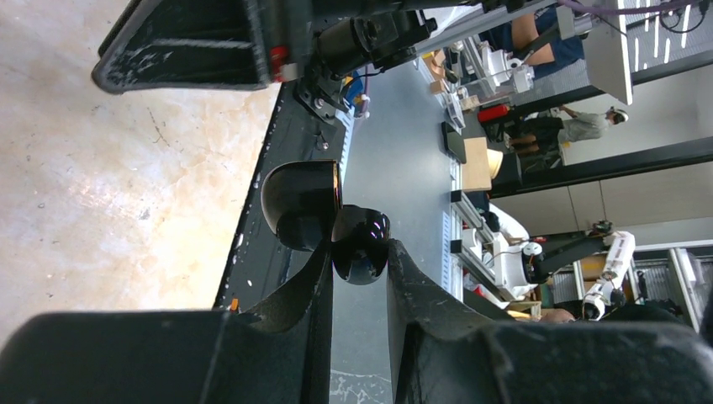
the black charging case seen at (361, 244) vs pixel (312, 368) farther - the black charging case seen at (361, 244)
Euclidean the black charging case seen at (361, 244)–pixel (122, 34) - 149 mm
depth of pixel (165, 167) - 282 mm
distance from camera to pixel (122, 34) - 165 mm
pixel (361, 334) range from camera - 453 mm
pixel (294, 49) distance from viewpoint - 177 mm
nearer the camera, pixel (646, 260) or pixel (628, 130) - pixel (646, 260)
